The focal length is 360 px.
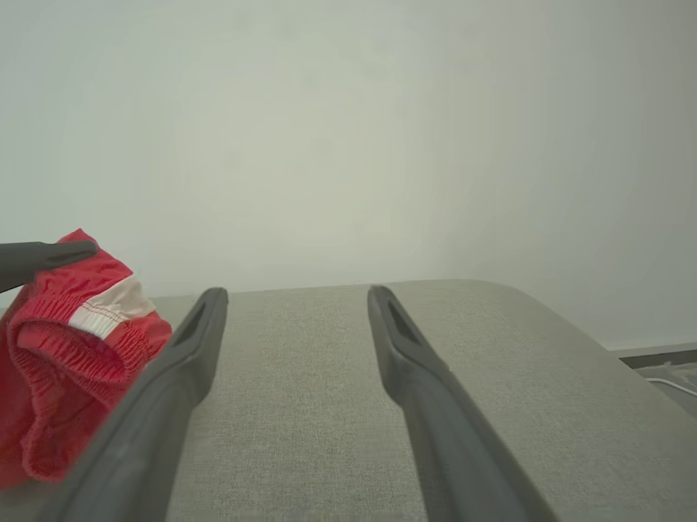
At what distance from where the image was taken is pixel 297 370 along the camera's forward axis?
327 millimetres

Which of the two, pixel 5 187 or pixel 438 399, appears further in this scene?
pixel 5 187

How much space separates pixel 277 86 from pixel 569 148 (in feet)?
1.505

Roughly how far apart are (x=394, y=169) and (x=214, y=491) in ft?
1.657

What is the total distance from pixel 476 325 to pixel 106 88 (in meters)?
0.625

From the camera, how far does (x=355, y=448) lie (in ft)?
0.829

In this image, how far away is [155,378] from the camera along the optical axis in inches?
2.82

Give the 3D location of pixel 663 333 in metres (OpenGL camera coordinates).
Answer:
(0.599, -0.140, -0.713)

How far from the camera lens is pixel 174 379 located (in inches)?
2.89

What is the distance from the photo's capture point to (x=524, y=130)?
0.585 m

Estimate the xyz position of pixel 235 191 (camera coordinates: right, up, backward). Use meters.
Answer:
(-0.187, 0.116, -0.584)

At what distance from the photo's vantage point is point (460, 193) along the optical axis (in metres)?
0.607

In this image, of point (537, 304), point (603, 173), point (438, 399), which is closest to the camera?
point (438, 399)

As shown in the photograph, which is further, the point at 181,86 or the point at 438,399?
the point at 181,86

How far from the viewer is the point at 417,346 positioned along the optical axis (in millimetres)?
87

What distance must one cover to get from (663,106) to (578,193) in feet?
0.562

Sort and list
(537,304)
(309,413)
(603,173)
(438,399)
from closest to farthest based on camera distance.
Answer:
(438,399) → (309,413) → (537,304) → (603,173)

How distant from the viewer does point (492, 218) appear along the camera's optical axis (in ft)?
2.043

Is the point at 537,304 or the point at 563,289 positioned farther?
the point at 563,289

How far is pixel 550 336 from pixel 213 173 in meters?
0.523

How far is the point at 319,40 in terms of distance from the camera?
53.2 cm

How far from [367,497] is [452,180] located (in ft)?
1.627

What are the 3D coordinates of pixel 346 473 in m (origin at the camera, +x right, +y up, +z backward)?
(-0.001, -0.145, -0.234)
